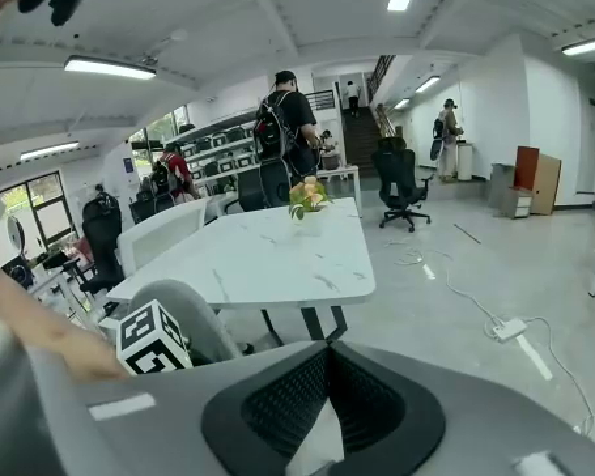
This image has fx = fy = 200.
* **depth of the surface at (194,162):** 11.1 ft
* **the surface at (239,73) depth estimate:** 9.4 ft
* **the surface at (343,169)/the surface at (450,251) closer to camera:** The surface at (450,251)
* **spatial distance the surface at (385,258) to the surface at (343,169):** 5.1 ft
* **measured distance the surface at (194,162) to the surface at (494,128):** 17.3 ft
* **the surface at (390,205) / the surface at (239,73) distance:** 10.9 ft
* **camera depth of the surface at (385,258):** 5.6 ft
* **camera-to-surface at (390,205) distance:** 7.1 ft
